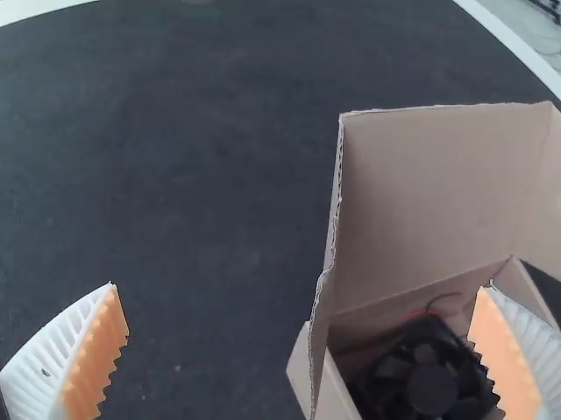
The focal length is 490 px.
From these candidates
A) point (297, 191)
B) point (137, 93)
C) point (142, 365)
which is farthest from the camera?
point (137, 93)

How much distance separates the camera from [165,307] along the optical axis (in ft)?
1.175

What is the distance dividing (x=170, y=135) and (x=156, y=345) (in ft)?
0.754

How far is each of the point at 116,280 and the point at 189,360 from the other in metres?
0.091

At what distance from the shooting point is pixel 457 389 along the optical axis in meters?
0.317

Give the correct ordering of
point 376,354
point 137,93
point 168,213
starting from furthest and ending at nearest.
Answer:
point 137,93 → point 168,213 → point 376,354

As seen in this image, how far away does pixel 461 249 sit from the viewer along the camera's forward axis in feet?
1.075

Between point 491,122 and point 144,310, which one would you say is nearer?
point 491,122

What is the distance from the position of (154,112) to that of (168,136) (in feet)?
0.146

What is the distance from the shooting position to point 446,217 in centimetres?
31.0

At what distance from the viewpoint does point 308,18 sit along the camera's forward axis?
2.276 ft

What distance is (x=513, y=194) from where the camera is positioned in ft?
1.078

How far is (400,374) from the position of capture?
12.93 inches

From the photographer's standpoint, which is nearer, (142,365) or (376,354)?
(142,365)

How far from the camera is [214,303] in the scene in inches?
14.55

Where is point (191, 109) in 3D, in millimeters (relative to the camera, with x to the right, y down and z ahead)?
(-121, -119, 506)

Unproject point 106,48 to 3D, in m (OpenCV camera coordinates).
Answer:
(-0.262, -0.228, 0.561)

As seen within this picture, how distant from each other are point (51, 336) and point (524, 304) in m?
0.331

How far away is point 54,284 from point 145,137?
0.618 ft

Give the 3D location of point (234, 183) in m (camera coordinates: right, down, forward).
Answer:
(-0.064, -0.033, 0.451)

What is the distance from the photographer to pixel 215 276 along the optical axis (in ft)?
1.263

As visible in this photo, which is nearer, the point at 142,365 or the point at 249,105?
the point at 142,365

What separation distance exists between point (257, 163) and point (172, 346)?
20.9cm
